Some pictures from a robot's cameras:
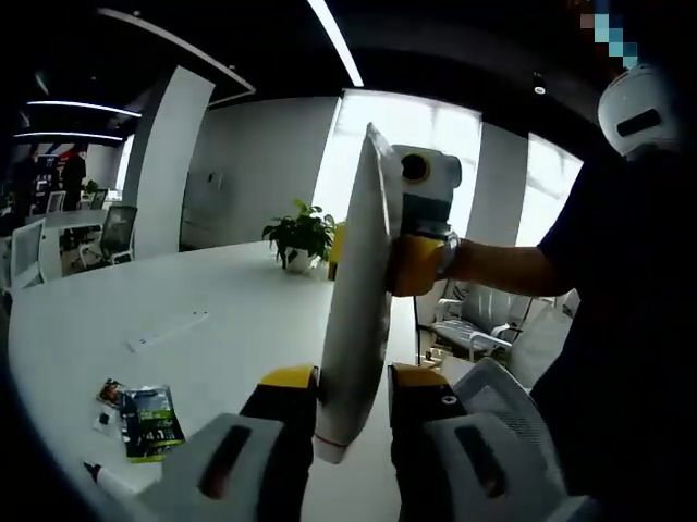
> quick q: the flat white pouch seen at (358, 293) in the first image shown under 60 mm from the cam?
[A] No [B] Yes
A
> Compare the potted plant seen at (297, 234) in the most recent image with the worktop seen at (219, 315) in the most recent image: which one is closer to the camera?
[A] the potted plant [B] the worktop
B
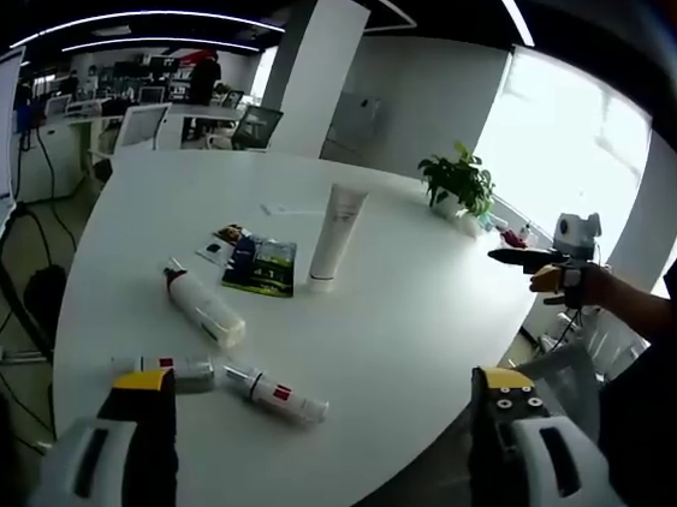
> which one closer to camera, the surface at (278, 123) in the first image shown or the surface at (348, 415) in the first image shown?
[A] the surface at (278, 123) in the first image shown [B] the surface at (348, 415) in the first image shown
B
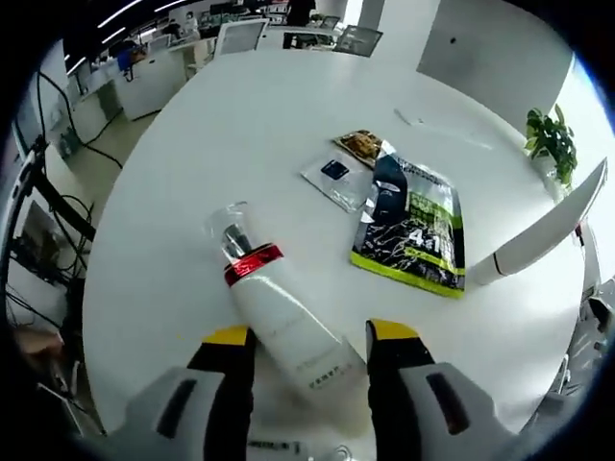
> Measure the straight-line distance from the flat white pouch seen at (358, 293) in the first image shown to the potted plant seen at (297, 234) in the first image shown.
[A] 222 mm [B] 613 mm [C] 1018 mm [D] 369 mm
C
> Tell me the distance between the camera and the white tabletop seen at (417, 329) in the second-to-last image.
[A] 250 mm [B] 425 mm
B
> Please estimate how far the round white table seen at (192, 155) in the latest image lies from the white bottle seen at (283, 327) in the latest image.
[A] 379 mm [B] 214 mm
B
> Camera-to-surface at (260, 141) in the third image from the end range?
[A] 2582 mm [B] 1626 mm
A
